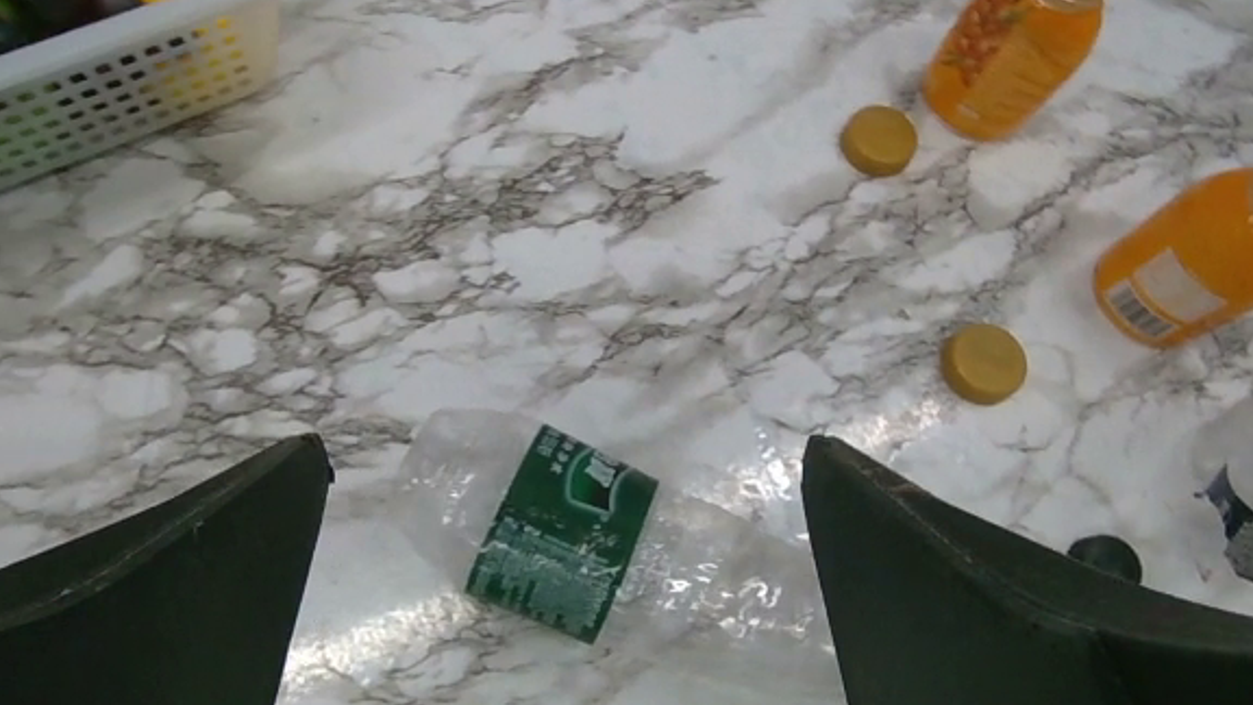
the dark label at [551, 564] width estimate (m): 0.05
